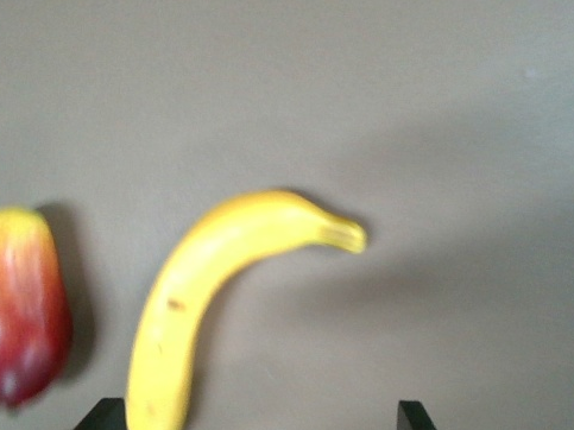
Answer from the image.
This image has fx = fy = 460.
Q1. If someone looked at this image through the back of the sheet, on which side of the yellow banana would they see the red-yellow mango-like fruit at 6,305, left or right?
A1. right

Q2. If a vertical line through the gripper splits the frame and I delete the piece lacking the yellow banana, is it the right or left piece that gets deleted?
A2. right

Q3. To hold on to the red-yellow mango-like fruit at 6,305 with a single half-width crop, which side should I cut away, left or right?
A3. right

